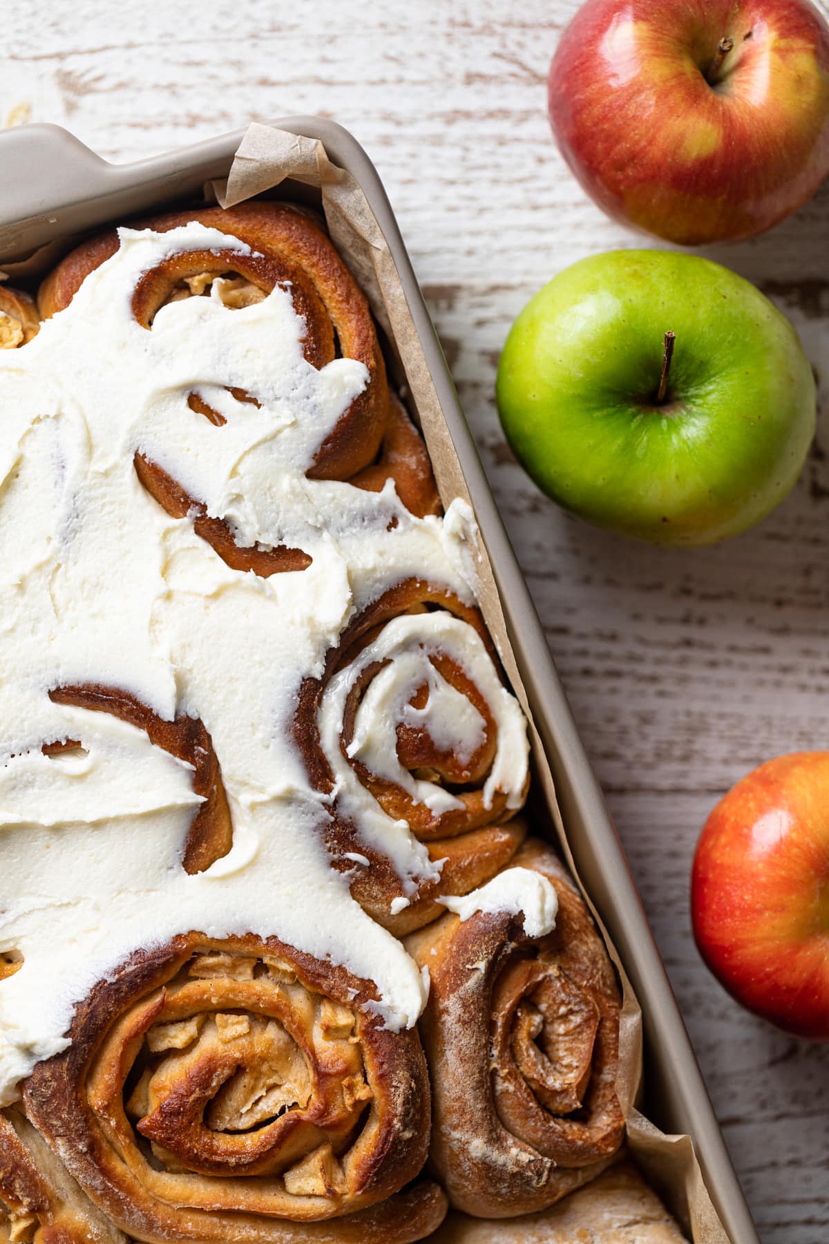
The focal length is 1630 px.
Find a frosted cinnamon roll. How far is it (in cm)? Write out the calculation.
Pixel: (326, 337)
Edges: (166, 214), (415, 513)
Apparent span = √((415 − 166)² + (513 − 214)²) = 389 px
Physical span ≈ 9.3 cm
Distance = focal length × physical span ÷ apparent span = 1630 × 9.3 ÷ 389 = 39.0 cm
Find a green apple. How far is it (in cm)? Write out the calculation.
Pixel: (644, 427)
Edges: (512, 330), (801, 462)
Apparent span = √((801 − 512)² + (462 − 330)²) = 318 px
Physical span ≈ 7.9 cm
Distance = focal length × physical span ÷ apparent span = 1630 × 7.9 ÷ 318 = 40.5 cm
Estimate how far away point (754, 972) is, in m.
0.406
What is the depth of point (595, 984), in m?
0.386
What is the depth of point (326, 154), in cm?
38.6
